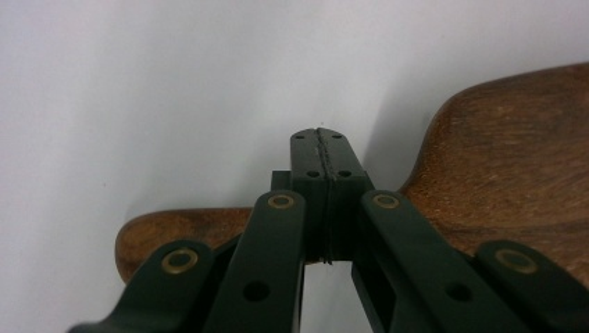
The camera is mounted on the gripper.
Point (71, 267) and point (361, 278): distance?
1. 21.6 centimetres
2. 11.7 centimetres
2
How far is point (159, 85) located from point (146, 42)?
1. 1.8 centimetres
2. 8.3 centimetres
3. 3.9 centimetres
1
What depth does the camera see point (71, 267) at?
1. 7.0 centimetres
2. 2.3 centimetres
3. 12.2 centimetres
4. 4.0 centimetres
3
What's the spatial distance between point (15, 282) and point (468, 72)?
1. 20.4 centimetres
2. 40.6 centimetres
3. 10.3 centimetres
1
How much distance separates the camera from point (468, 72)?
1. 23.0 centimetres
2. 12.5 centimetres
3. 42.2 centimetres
2
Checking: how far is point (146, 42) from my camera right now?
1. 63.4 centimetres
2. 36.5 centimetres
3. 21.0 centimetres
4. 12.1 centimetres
4
